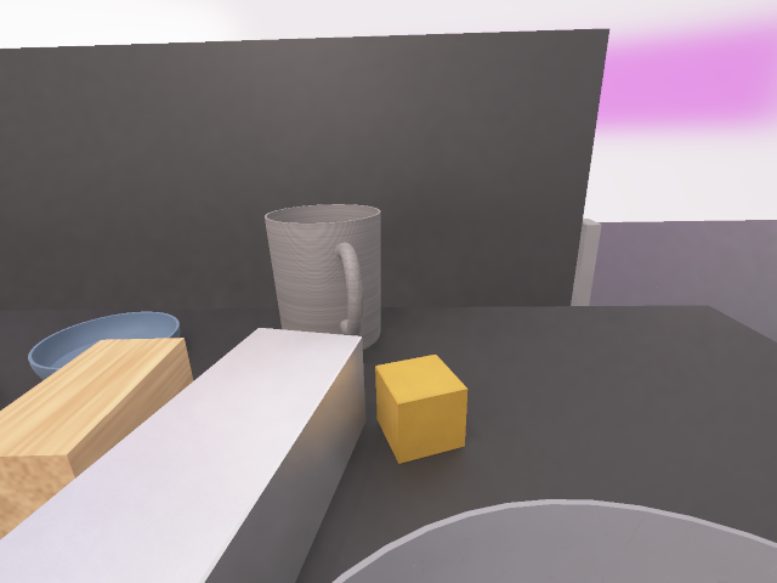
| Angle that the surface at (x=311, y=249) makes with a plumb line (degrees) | 2 |
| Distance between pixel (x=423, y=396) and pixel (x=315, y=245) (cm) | 13 |
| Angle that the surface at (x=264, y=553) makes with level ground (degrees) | 90 |
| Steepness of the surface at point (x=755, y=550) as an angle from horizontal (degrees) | 88 |
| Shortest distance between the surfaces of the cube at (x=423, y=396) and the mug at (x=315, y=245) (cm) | 5 |
